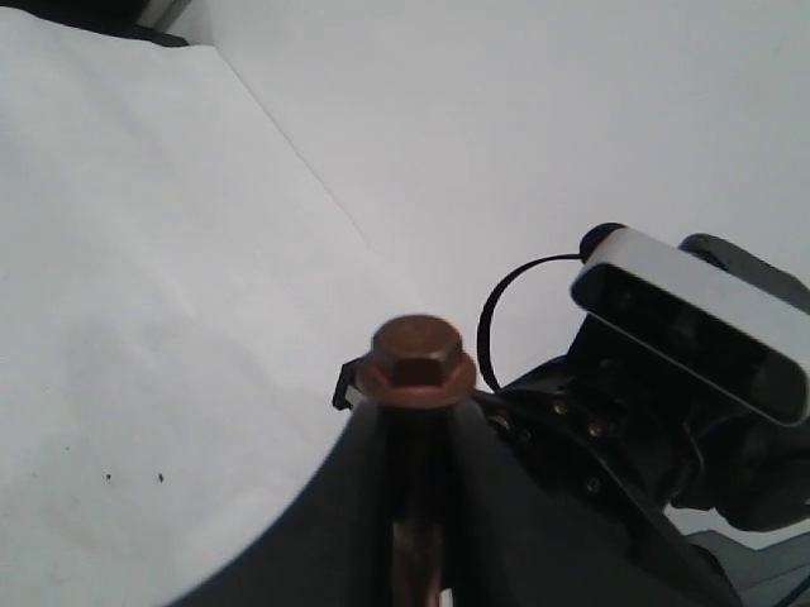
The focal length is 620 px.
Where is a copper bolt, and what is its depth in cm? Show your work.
Position in the image: (418, 367)
Opposite edges: (361, 362), (472, 362)
Size in the image = 472 − 361 = 111 px
True size ≈ 1.8 cm
Depth = focal length × true size ÷ size in the image = 620 × 1.8 ÷ 111 = 10.1 cm
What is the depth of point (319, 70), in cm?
75.9
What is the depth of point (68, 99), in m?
0.50
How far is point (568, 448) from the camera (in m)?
0.19
